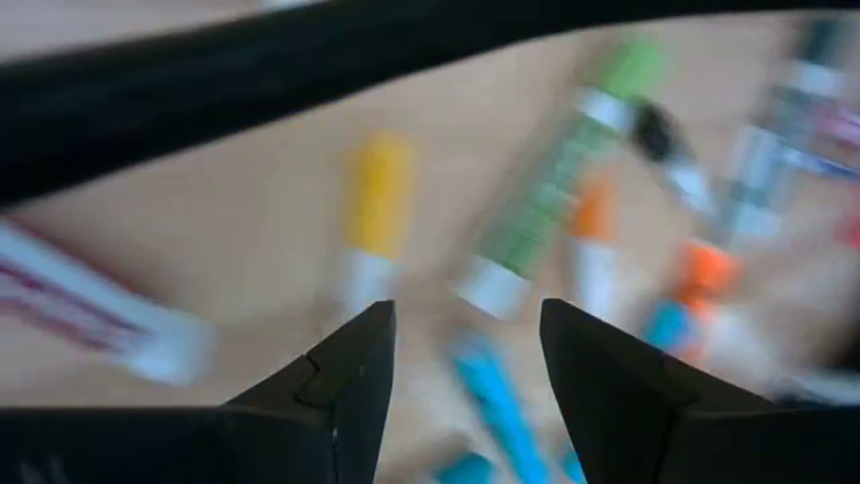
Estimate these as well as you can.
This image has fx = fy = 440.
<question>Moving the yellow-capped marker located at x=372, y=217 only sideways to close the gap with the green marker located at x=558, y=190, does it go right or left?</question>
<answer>right</answer>
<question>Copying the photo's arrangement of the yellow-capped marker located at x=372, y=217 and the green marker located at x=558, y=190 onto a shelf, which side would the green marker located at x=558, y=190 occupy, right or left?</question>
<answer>right</answer>
